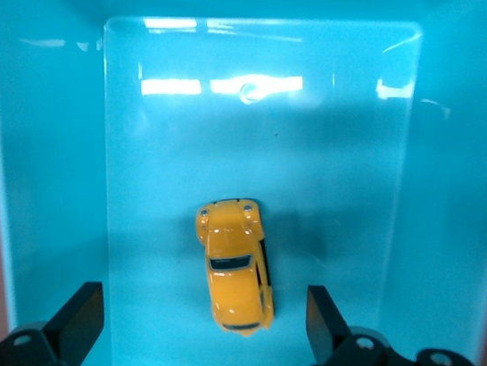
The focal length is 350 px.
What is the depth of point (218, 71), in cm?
25.0
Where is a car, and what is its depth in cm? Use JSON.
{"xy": [235, 266], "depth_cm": 23.8}
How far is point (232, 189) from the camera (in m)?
0.265
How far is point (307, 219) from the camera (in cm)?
25.9
